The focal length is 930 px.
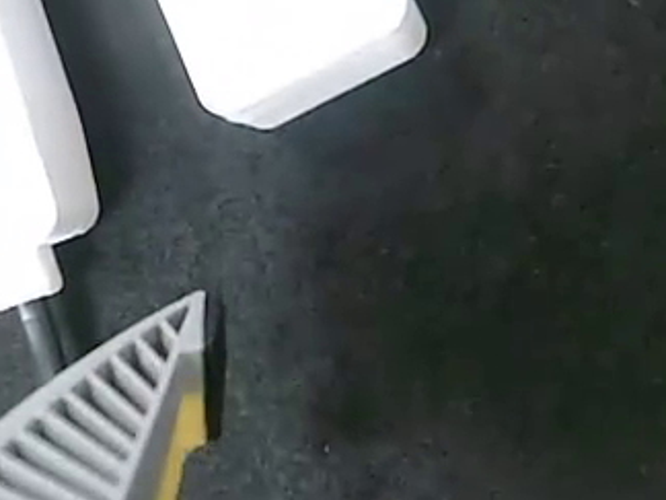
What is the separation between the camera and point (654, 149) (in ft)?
0.43

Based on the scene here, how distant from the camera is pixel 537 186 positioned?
0.13 m

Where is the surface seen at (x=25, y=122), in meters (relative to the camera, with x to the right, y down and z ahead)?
(-0.043, -0.018, 0.127)

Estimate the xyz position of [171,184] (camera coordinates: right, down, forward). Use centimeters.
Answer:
(-2.5, -1.0, 14.3)

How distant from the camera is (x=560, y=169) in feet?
0.44

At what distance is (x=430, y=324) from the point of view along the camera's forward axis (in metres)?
0.14

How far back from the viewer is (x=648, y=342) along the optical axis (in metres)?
0.13

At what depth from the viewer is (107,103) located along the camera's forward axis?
0.14 meters

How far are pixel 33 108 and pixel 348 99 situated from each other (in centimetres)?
4.6

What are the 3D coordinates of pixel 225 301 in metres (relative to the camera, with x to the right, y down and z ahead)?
(-0.017, 0.008, 0.143)

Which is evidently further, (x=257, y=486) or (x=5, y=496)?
(x=257, y=486)

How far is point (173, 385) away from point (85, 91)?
0.189 feet

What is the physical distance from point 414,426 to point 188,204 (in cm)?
4.7

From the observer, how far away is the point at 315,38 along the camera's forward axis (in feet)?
0.38

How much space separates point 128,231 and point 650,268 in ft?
0.25

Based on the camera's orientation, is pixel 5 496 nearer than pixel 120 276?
Yes

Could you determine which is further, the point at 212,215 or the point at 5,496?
the point at 212,215

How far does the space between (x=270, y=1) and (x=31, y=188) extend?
43mm

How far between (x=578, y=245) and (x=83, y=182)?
2.82 inches

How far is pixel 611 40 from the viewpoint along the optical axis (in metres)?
0.13

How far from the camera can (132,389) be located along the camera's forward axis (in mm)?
109
